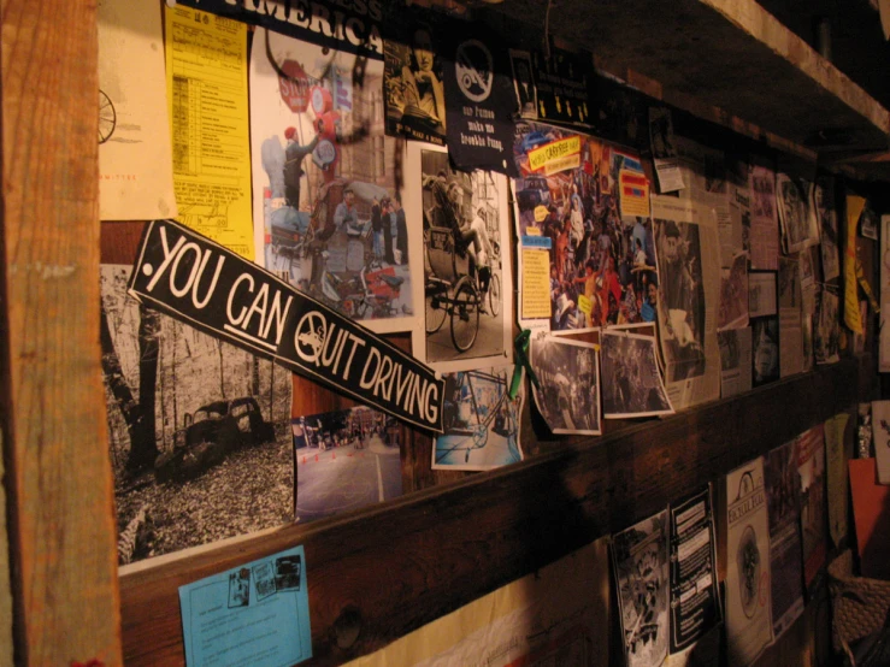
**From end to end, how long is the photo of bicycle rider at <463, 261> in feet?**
0.9 ft

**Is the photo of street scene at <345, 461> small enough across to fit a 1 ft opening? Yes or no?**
Yes

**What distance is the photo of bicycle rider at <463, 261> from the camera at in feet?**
4.5 ft

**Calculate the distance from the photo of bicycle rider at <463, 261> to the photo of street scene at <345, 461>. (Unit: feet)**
1.1 ft

